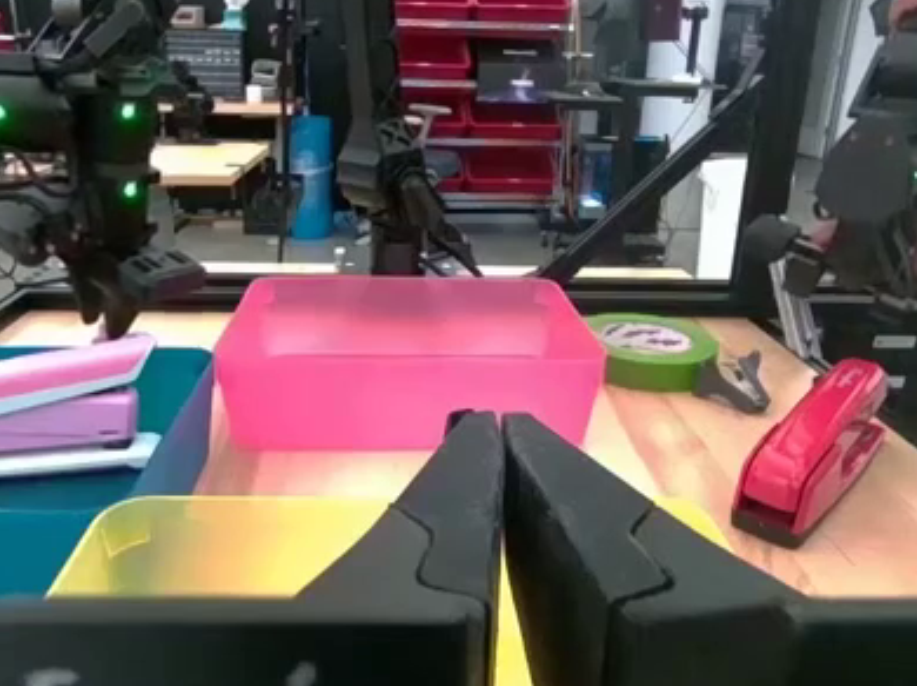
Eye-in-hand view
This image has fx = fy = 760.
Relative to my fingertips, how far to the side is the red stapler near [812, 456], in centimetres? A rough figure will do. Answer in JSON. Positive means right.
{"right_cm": 20}
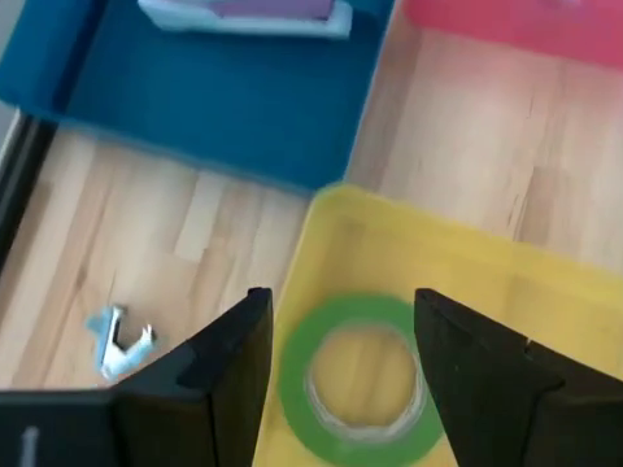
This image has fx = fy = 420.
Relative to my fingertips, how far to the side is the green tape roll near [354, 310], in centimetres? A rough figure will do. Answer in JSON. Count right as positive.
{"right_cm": 2}
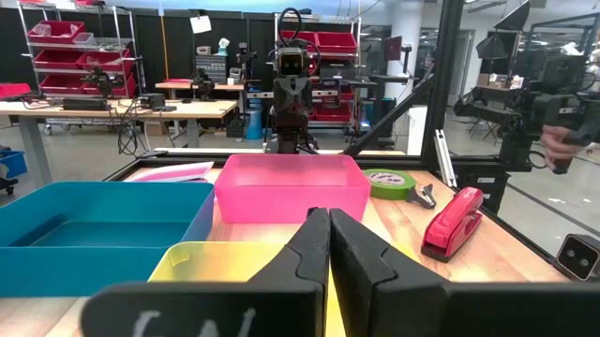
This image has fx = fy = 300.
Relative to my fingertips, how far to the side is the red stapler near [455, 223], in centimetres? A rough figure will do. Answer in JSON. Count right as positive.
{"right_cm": 20}
